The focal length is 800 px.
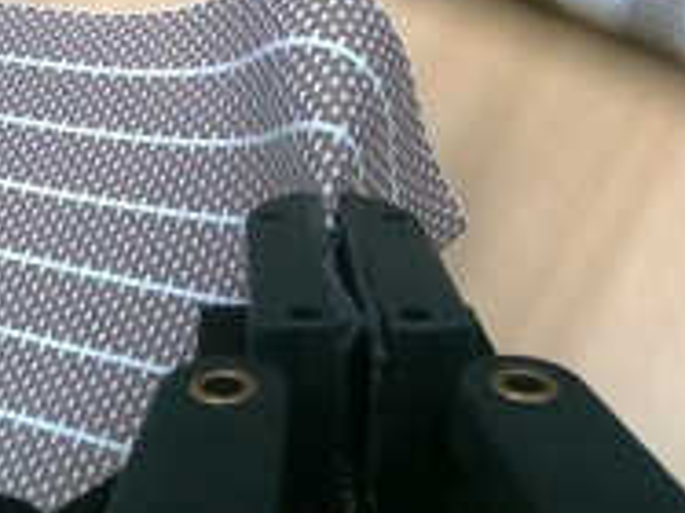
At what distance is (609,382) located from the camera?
0.130 m

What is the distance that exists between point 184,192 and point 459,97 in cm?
5.5

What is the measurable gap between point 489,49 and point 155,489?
0.120 m

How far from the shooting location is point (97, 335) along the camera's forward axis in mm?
128

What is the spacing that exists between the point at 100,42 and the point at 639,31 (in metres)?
0.103

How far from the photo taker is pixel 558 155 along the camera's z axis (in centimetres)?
14.8

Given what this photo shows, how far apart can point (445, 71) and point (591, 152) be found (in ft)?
0.102

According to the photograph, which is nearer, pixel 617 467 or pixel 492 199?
pixel 617 467

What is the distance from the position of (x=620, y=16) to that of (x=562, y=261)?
4.7 centimetres

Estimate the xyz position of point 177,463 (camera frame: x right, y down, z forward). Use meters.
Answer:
(-0.014, 0.017, 0.065)

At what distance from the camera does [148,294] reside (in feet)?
0.427

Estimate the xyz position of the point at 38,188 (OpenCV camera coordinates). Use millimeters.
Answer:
(-57, -13, 144)

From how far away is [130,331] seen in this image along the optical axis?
0.417 ft

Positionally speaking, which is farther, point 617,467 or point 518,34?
point 518,34

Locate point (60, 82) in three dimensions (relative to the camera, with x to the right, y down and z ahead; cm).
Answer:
(-5.6, -3.5, 15.6)

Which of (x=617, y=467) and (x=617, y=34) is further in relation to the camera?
(x=617, y=34)

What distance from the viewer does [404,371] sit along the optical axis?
8.3cm

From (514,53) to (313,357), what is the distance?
3.79 inches

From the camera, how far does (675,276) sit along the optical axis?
5.42 inches

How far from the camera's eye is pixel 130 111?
150mm

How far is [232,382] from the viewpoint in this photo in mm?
78
